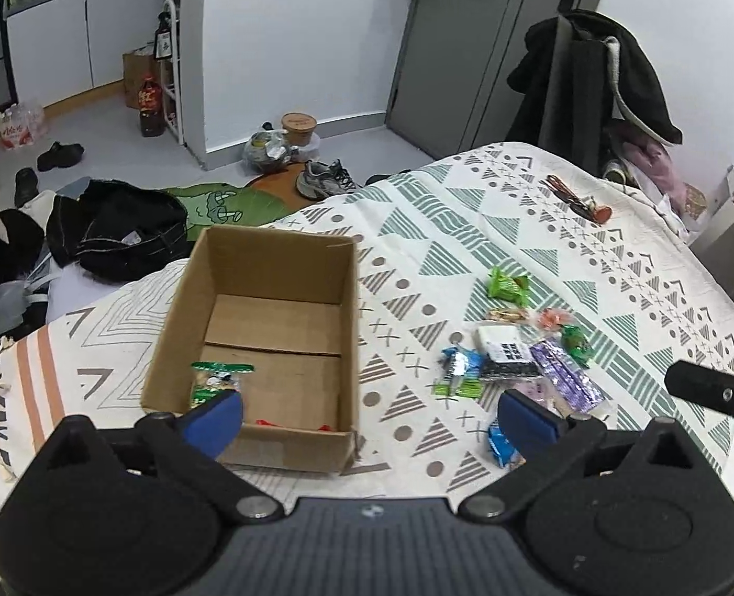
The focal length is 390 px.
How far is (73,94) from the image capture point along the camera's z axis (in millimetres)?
1531

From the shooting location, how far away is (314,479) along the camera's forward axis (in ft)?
0.998

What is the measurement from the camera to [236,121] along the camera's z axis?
1279 millimetres

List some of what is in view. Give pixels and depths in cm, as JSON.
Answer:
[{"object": "cardboard box", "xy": [265, 338], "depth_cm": 38.9}]

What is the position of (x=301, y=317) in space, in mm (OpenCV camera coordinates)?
(-70, 21, 414)

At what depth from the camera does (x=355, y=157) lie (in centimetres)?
154.1

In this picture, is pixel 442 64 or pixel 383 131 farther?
pixel 383 131

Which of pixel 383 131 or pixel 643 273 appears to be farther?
pixel 383 131

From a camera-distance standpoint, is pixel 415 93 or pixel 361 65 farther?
pixel 415 93

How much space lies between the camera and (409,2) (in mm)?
1314

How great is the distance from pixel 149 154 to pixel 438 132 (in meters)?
1.235

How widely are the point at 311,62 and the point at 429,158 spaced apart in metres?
0.665

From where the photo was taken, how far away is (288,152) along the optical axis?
1.336m

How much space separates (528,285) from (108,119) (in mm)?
2037

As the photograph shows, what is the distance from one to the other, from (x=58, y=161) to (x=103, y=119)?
0.458 meters

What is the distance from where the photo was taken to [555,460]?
0.234 ft

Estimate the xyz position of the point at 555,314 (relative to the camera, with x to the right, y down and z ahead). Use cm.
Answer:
(23.3, 2.0, 44.5)

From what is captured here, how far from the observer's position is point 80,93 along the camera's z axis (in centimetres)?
155.6
